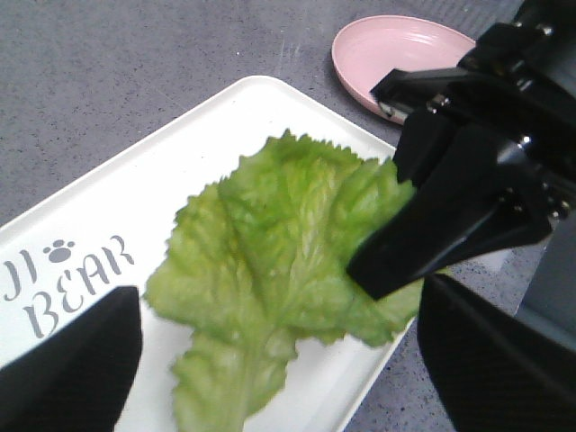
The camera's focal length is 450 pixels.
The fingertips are 19.0 cm off the table.
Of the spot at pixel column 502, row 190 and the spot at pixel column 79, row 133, the spot at pixel column 79, row 133 is lower.
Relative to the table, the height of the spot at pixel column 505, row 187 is 19.1 cm.
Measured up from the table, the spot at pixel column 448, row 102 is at 19.6 cm.
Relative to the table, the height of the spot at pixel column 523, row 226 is 17.6 cm.
